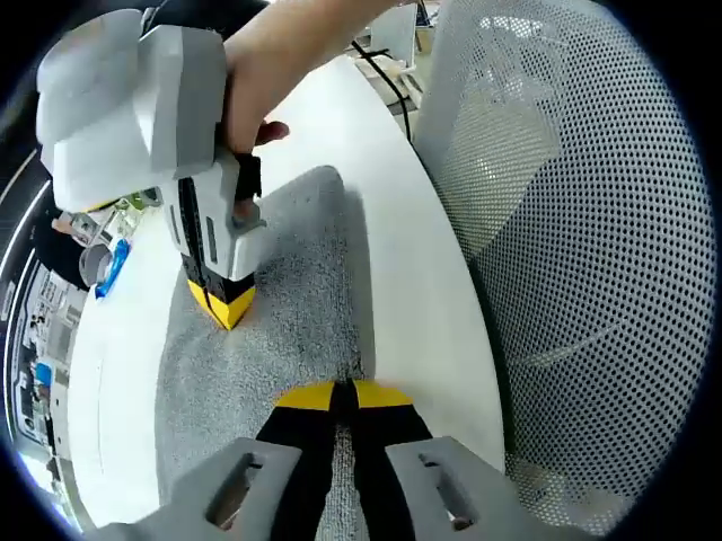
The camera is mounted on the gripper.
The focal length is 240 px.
### What distance separates the point at 148,234 from the camera? Roughly is fine. Use a full sentence.
From where the picture was taken, the point at 148,234 is about 15 inches away.

### Quick one: the point at 322,205 or the grey towel at 282,303, which is farther out from the camera? Use a full sentence.
Of the grey towel at 282,303 and the point at 322,205, the more distant from the viewpoint is the point at 322,205.

### Say whether the white table at 417,282 is located less than 10 inches from the camera that shot this. True or false?
true

### How far is the point at 293,203 away from the grey towel at 282,303? Roughly is fine. Use a full sentence.
As the crow flies, the point at 293,203 to the grey towel at 282,303 is 3 inches.

